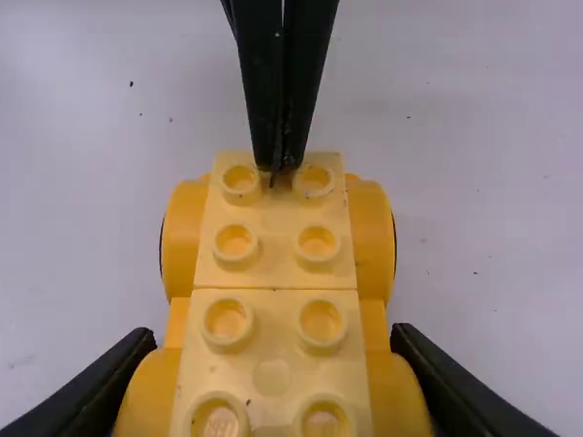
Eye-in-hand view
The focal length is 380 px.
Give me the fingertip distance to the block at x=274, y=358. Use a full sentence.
From the end effector fingertips to the block at x=274, y=358 it is 3.0 centimetres.
